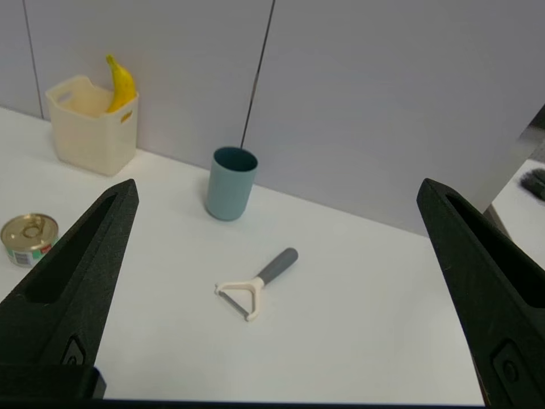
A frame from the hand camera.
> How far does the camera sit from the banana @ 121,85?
It's 58.5 cm away.
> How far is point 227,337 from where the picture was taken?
I'd say 44.9 cm.
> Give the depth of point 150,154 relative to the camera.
Point 150,154 sits about 68.9 cm away.
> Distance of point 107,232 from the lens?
Somewhere near 9.0 cm.
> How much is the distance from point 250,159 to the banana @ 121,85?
About 24.6 cm apart.
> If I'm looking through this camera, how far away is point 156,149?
69.1 cm or so.
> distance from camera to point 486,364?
I'd estimate 8.4 cm.
